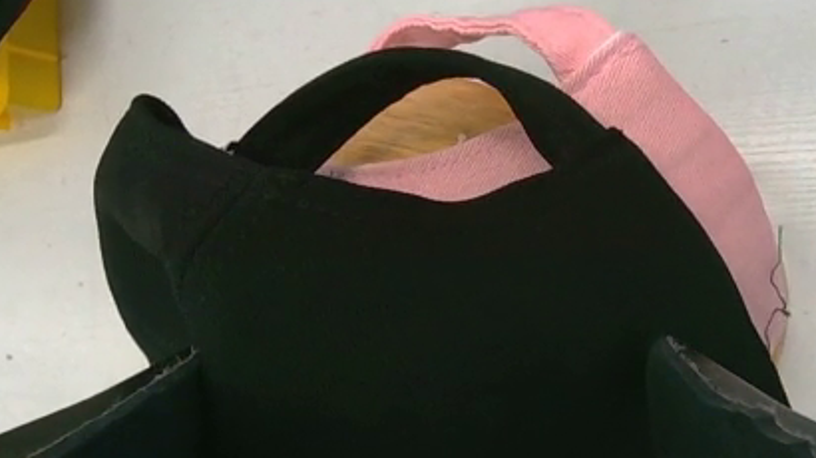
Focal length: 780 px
To line the gripper up with the pink cap at (610, 72), it needs to move 3.9 cm right.
Measured along the approach axis, the fingertips are short of the pink cap at (610, 72) by 8.0 cm.
